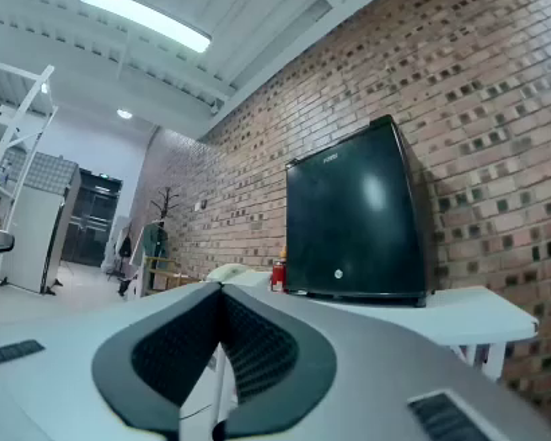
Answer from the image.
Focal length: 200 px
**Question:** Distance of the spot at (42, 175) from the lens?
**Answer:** 1.49 metres

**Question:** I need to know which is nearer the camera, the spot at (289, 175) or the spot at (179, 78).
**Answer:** the spot at (289, 175)

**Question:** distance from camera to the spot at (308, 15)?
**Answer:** 1.35 metres

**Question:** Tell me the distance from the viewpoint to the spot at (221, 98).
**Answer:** 2.13 metres

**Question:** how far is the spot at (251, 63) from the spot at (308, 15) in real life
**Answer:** 0.81 metres

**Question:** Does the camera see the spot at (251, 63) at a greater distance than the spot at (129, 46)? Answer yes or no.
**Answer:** yes

